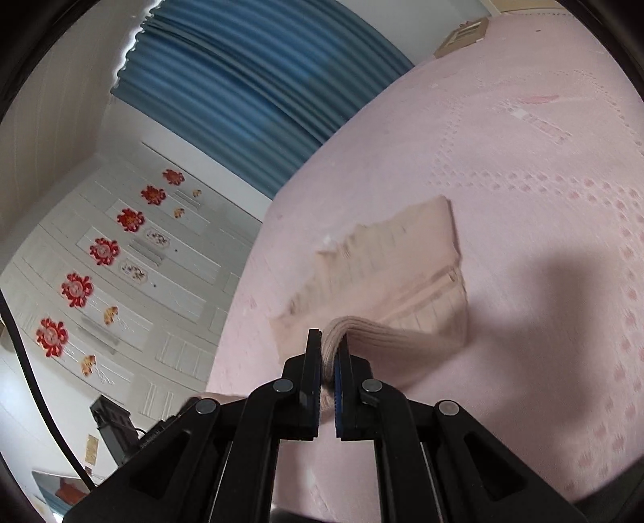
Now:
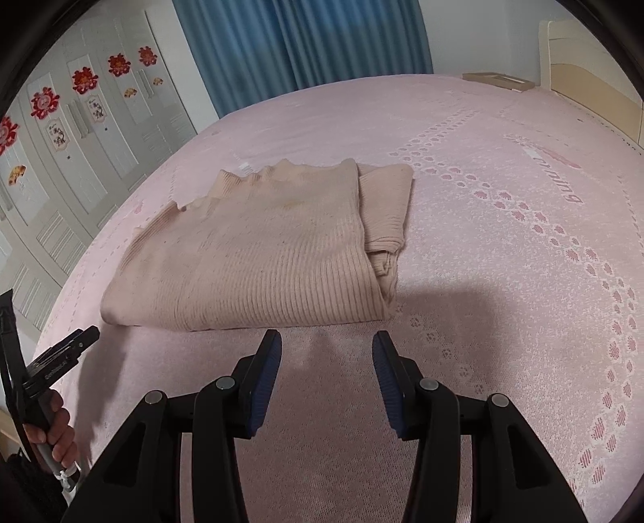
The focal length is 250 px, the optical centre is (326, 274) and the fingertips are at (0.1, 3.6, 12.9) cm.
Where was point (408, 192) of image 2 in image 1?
[449, 214]
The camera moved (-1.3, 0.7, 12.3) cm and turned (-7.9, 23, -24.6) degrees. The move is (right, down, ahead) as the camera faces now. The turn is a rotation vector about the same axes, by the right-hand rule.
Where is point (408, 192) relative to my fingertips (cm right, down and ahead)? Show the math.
Same point in image 1: (449, 214)
Lens distortion: too large to triangulate
Depth by eye ≈ 23.1 cm
Right of the camera ≈ 8.2 cm
Down from the camera ≈ -8.3 cm
From the fingertips = (right, down, depth) − fingertips = (8.2, -8.3, 23.1) − (0.1, 3.6, 12.9) = (8.1, -11.9, 10.2) cm
Is that point where the fingertips would close? no
